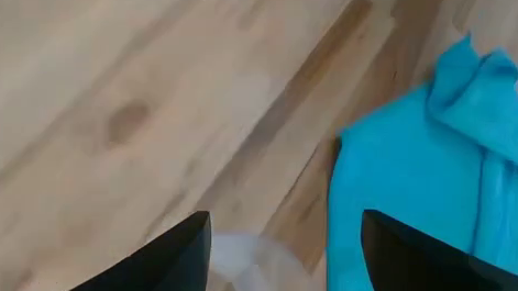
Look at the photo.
the blue cloth at (445,164) camera depth (cm):
28.9
the blue cloth at (445,164) offset from gripper (L/R) (cm; use signs: + is right):
+14.3
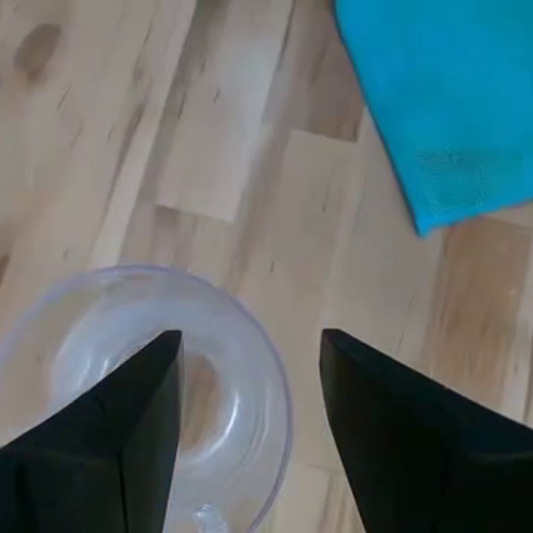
the blue cloth at (520,88) camera depth (cm):
22.1
the blue cloth at (520,88) offset from gripper (L/R) (cm; count right as positive):
+13.2
